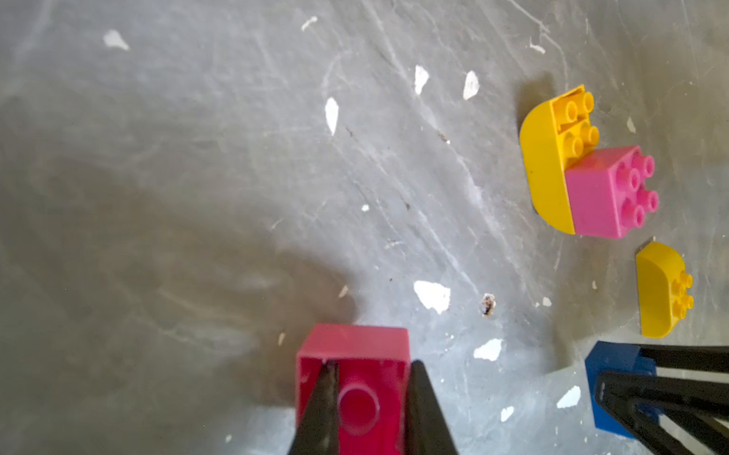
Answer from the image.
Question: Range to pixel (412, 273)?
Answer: 5.1 in

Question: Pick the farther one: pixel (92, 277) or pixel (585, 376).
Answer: Pixel (585, 376)

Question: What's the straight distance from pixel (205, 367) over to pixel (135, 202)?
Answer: 1.9 in

